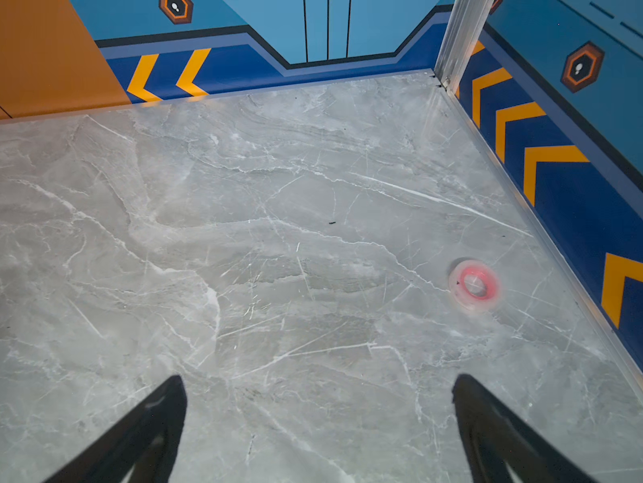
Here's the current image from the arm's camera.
Of pixel <445, 407> and pixel <627, 188>, which one is farther from the camera?

pixel <627, 188>

Which is at less depth: pixel <123, 23> or pixel <439, 205>?

pixel <439, 205>

What's the camera depth reading for pixel <599, 94>?

about 29.2cm

Give me the depth of pixel <241, 296>.

about 29.0cm

I want to know how far pixel <390, 270> is from the camera.

about 30.0cm

dist pixel <599, 94> to pixel <390, 270>?

about 29.0cm

